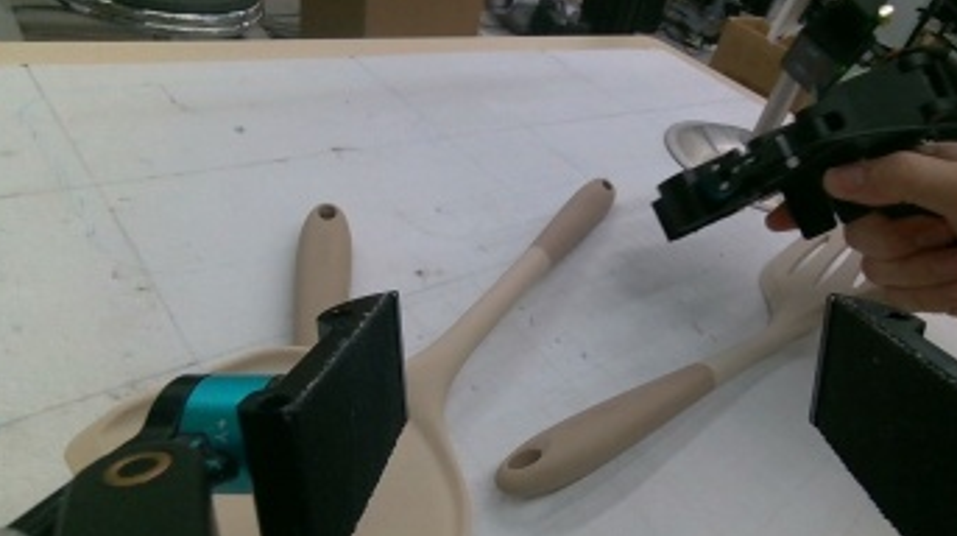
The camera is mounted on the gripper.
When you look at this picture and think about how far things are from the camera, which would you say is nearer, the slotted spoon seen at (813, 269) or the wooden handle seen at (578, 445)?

That would be the wooden handle.

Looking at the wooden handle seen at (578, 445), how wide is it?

Around 1.9 cm across.

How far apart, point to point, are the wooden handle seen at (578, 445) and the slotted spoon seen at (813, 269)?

Best guess: 21.5 cm.

